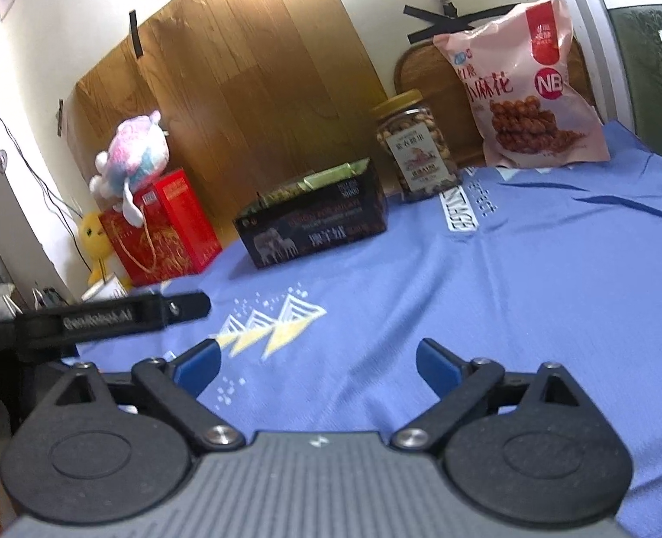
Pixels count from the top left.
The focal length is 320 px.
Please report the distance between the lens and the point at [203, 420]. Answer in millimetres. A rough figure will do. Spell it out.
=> Sixty millimetres
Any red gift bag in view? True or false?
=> True
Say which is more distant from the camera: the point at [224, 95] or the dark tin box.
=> The point at [224, 95]
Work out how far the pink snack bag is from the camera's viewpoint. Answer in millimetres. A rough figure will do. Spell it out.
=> Three hundred four millimetres
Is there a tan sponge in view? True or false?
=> False
